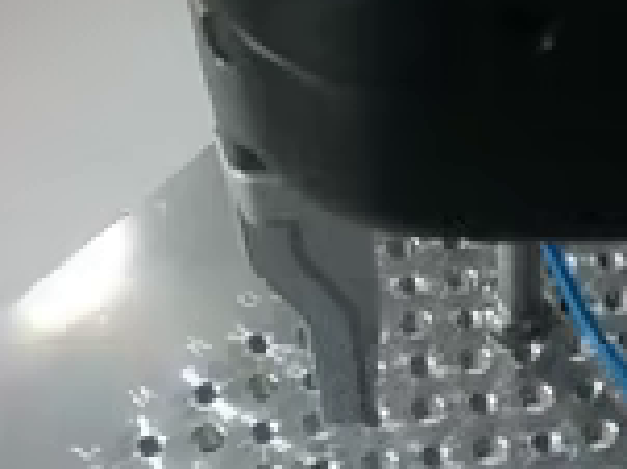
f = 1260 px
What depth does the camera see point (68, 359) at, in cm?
The distance from the camera to point (68, 359) is 34.8 cm.
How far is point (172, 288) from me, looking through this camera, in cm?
Point (172, 288) has a depth from the camera of 36.0 cm.
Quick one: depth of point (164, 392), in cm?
Point (164, 392) has a depth from the camera of 33.7 cm.
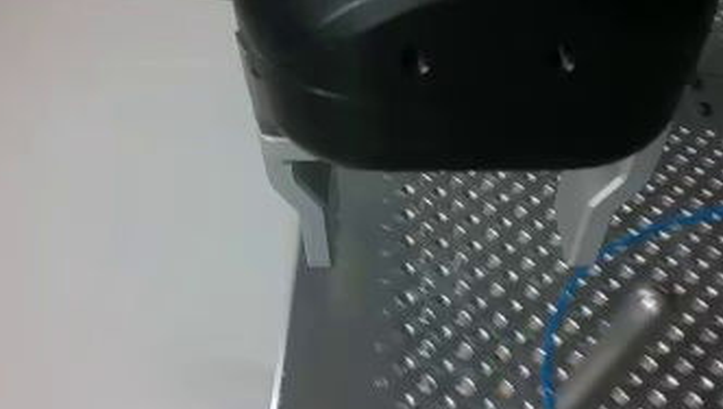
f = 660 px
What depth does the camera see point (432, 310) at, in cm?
The distance from the camera to point (432, 310) is 35.5 cm.
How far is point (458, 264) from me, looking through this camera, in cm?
Point (458, 264) has a depth from the camera of 37.8 cm.
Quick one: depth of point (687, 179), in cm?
Point (687, 179) has a depth from the camera of 43.9 cm.
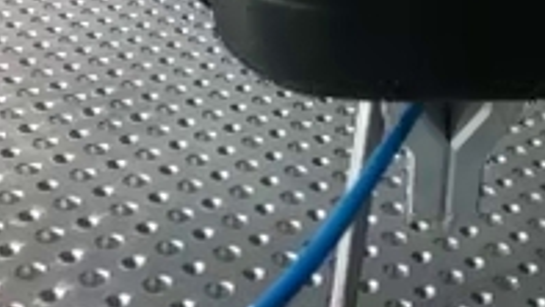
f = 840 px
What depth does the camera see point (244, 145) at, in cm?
The distance from the camera to point (244, 145) is 36.7 cm.
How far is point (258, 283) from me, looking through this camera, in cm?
Point (258, 283) has a depth from the camera of 28.4 cm.
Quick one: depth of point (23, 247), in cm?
Point (23, 247) has a depth from the camera of 29.3 cm.
